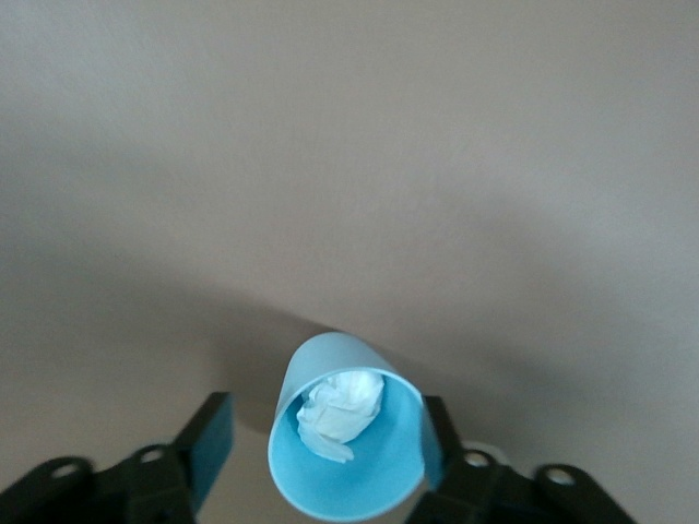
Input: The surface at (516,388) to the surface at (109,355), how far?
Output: 258 millimeters
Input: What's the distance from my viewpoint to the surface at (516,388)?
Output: 288 millimeters
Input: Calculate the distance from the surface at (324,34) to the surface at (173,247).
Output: 146 millimeters
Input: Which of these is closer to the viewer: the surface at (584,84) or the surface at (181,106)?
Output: The surface at (181,106)
